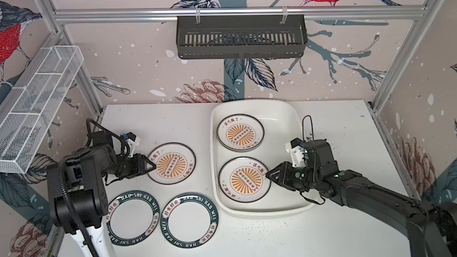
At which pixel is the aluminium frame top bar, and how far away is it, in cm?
(61, 14), 94.4 cm
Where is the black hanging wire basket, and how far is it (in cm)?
(197, 37), 95.6 cm
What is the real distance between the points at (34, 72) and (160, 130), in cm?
46.3
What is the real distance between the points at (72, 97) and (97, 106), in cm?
14.6
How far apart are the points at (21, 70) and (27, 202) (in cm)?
38.2
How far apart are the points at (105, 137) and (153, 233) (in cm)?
32.0
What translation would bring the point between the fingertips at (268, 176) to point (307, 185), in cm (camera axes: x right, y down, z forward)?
8.3, 0.5, -12.9
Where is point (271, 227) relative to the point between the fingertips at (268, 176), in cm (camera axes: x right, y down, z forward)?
1.3, 15.9, 1.0
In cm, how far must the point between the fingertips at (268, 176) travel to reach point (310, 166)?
18.3
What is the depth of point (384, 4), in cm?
94.6
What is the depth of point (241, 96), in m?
1.246
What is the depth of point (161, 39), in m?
1.025
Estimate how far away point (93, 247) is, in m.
0.585
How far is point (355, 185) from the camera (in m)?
0.625
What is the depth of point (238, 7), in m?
0.968
